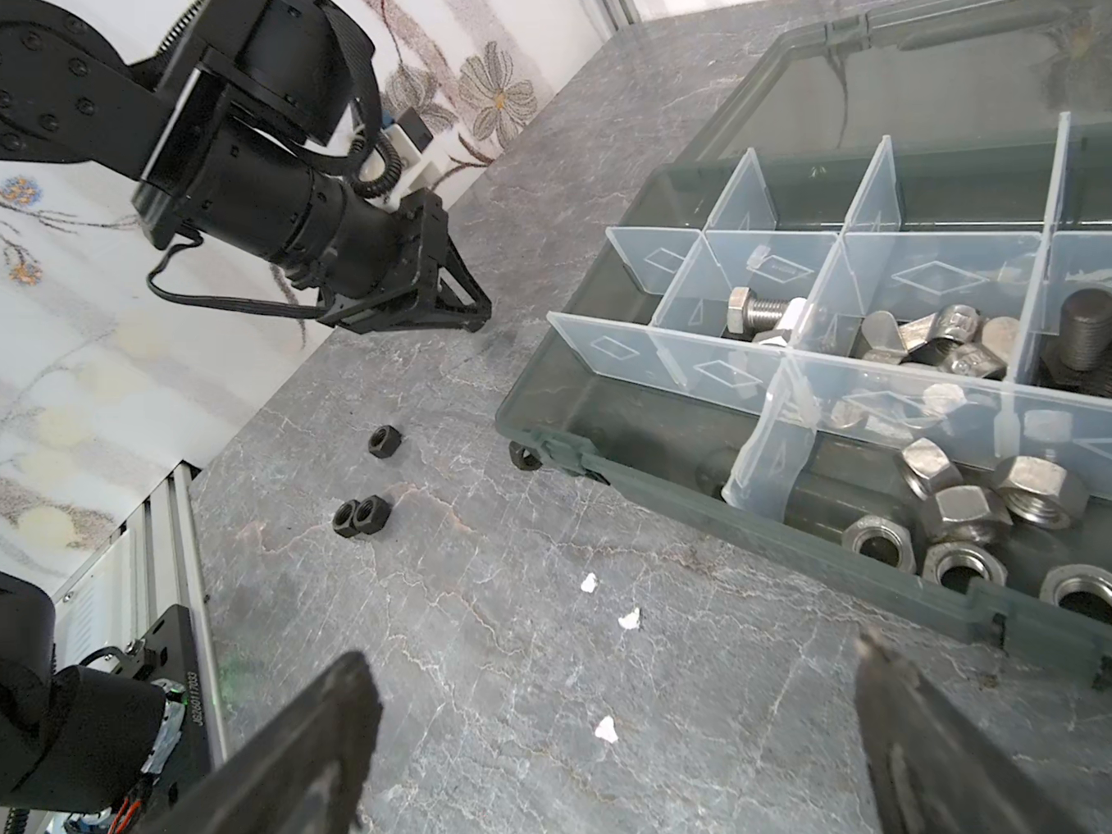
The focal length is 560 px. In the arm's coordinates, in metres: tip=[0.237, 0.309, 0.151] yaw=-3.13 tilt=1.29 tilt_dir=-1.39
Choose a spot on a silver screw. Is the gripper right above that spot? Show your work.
Silver screw: at (755, 312)
Where the gripper would land: (816, 811)
Error right in the picture ≈ 0.025 m, after correcting for the viewing angle (in raw pixels, the point is left of the landing spot)
Error up in the picture ≈ 0.196 m
Picture right, in the arm's axes = (cos(yaw), sin(yaw)) = (cos(-3.13), sin(-3.13)) = (-1.000, -0.012)
Picture up, in the arm's axes = (-sin(yaw), cos(yaw)) = (0.012, -1.000)
Move = error right · picture right + error up · picture up = 0.025 · (-1.000, -0.012) + 0.196 · (0.012, -1.000) = (-0.023, -0.196) m
New position = tip + move = (0.237, 0.309) + (-0.023, -0.196) = (0.214, 0.113) m
Distance to move = √((-0.023)² + (-0.196)²) = 0.197 m
Lined up (within 0.02 m)? 0.197 ≥ 0.02, so no
